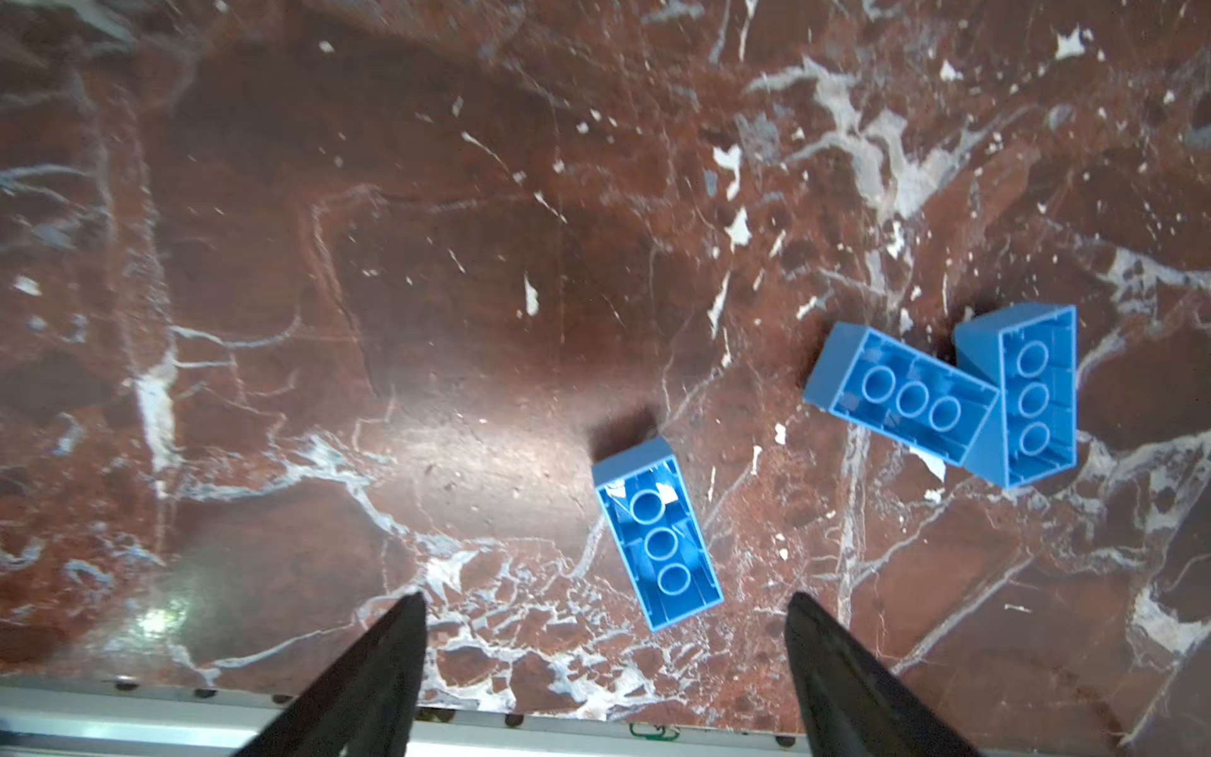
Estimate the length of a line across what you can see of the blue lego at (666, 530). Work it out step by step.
Real size ~ 3.2 cm
Opposite edges: (619, 549), (695, 519)
Apparent size = sqrt((695 - 619)**2 + (549 - 519)**2) = 82 px
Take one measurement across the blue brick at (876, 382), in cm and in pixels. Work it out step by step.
Real size ~ 6.9 cm
Opposite edges: (820, 356), (980, 431)
Apparent size = sqrt((980 - 820)**2 + (431 - 356)**2) = 177 px
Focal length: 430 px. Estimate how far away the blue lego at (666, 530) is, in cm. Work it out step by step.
Depth = focal length * real size / apparent size = 430 * 3.2 / 82 = 16.8 cm
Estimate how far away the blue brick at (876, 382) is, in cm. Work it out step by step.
Depth = focal length * real size / apparent size = 430 * 6.9 / 177 = 16.8 cm
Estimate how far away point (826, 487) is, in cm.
19.1
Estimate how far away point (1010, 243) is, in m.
0.18
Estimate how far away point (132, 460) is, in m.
0.16
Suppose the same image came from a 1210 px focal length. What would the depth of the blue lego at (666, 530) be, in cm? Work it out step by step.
Depth = focal length * real size / apparent size = 1210 * 3.2 / 82 = 47.2 cm
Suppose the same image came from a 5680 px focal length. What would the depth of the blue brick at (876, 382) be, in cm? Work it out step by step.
Depth = focal length * real size / apparent size = 5680 * 6.9 / 177 = 221.4 cm
